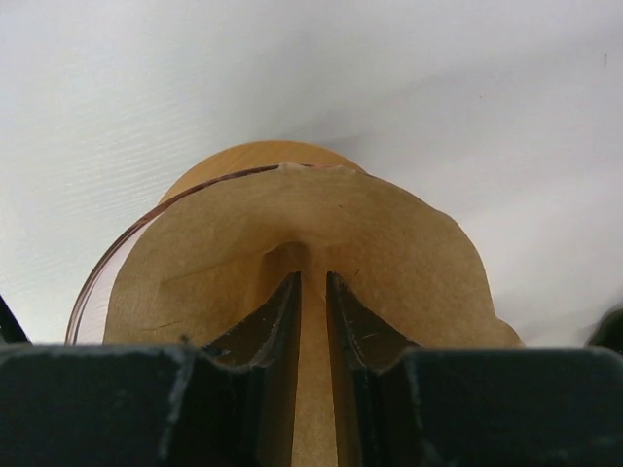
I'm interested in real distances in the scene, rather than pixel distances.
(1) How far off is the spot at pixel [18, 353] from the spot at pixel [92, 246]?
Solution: 0.295 m
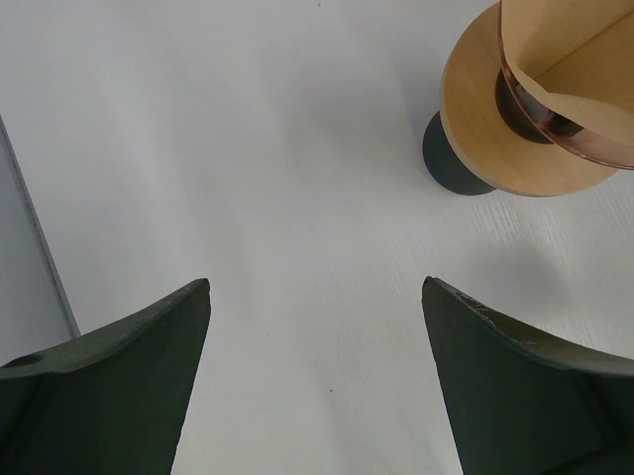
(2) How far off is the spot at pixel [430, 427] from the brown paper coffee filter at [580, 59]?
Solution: 0.322 m
